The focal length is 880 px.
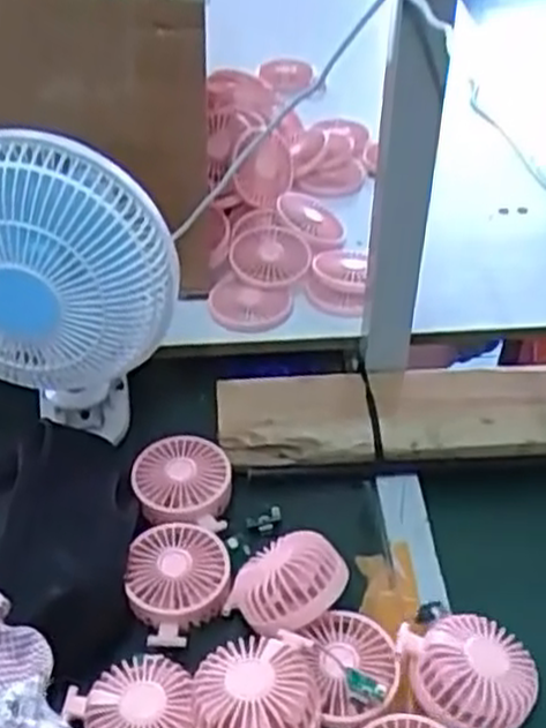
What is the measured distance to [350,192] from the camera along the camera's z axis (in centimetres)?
114.9

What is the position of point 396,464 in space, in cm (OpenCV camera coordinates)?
(11.7, 9.6, 84.4)

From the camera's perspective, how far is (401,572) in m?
0.759

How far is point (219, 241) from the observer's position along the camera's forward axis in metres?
1.000

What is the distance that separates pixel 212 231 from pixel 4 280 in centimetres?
38.3

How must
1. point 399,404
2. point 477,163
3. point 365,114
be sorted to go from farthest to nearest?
1. point 365,114
2. point 477,163
3. point 399,404

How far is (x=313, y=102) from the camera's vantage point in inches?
54.26

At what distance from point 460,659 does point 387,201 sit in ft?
1.833

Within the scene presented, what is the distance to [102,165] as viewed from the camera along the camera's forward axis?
645mm

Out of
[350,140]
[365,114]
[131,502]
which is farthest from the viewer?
[365,114]

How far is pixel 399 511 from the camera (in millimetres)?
832

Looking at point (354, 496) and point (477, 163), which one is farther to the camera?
point (477, 163)

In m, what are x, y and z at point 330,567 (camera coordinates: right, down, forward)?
(0.045, 0.159, 0.687)

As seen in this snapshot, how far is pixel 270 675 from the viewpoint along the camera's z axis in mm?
590

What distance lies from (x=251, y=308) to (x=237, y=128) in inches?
8.68

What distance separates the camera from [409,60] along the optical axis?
0.762m

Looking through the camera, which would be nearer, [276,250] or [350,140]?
[276,250]

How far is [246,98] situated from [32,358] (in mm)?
566

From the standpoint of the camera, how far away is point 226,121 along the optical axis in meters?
1.046

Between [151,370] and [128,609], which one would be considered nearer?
[128,609]

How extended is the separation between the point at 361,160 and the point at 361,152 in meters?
0.015

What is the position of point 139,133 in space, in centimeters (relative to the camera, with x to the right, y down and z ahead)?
(-13.2, -22.6, 87.5)

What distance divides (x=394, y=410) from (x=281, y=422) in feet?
0.366
